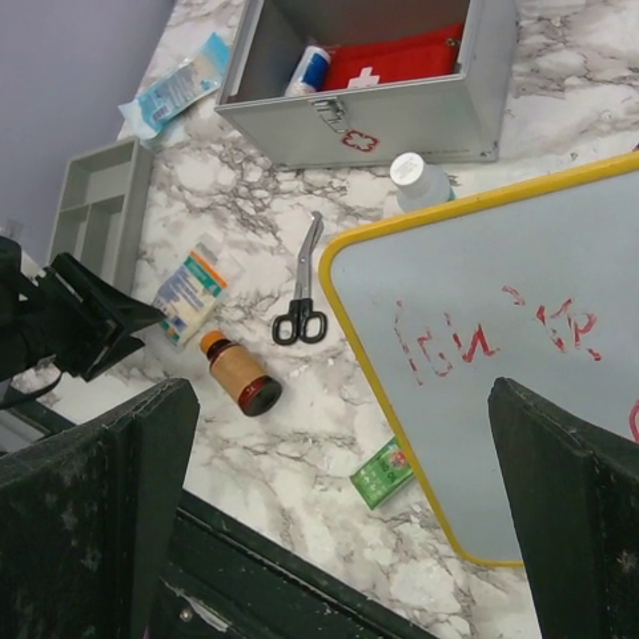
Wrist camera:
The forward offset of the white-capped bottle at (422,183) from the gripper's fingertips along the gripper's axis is 0.268 metres.
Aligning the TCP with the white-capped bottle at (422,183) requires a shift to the right.
